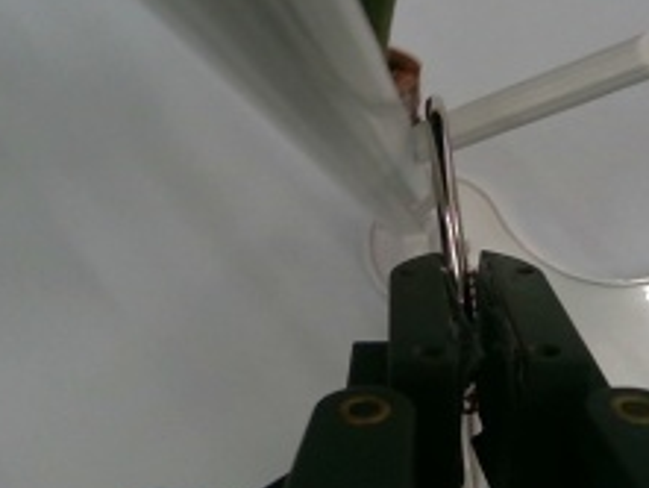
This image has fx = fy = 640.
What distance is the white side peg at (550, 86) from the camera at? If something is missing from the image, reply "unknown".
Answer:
10.7 cm
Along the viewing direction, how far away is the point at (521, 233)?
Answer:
25.3 cm
